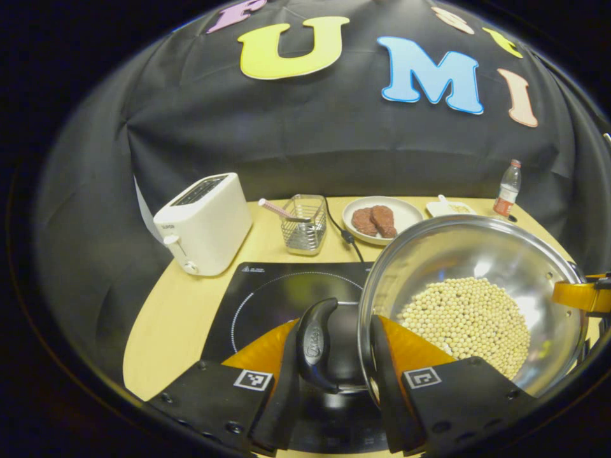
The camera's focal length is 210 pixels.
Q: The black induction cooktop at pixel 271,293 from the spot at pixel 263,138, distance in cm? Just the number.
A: 51.2
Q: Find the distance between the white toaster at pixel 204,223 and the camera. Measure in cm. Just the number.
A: 36.2
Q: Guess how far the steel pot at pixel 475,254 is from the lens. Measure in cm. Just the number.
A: 19.7
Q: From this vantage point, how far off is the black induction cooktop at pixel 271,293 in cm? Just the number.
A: 30.7
